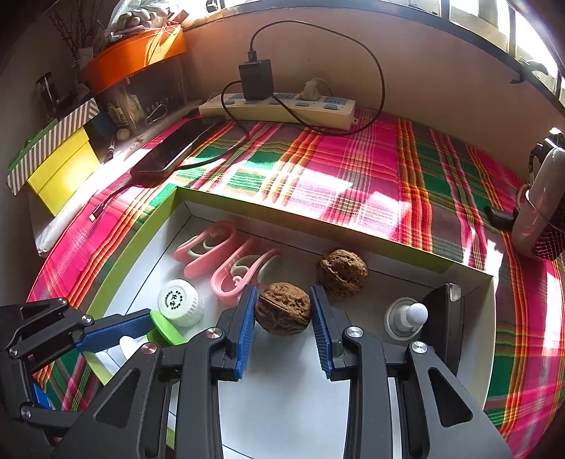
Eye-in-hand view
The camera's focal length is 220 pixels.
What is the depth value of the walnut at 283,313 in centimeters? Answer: Roughly 10.4 cm.
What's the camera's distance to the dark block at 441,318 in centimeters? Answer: Roughly 9.0 cm.
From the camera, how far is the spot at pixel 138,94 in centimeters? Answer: Roughly 29.8 cm.
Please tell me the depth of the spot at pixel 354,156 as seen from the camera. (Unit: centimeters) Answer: Roughly 22.1 cm.
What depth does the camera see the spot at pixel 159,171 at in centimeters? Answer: Roughly 21.3 cm.
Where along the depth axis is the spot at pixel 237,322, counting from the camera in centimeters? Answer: Roughly 8.6 cm.
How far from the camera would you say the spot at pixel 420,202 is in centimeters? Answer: Roughly 17.4 cm.
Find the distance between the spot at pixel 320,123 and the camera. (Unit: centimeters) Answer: Roughly 26.3 cm.
